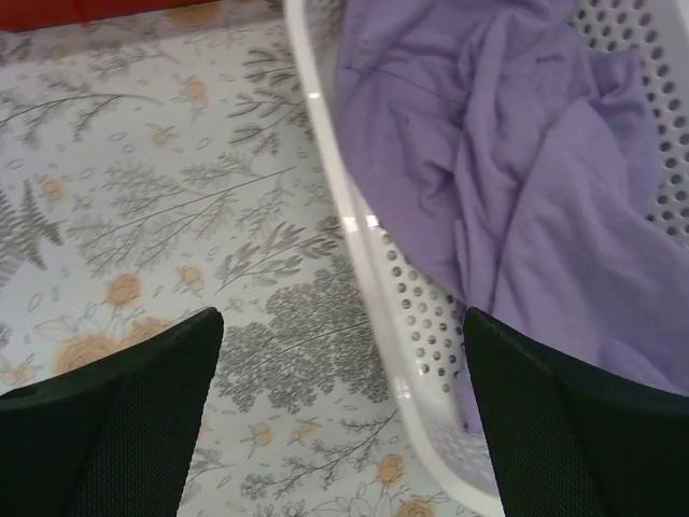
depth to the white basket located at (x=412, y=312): 11.8 inches
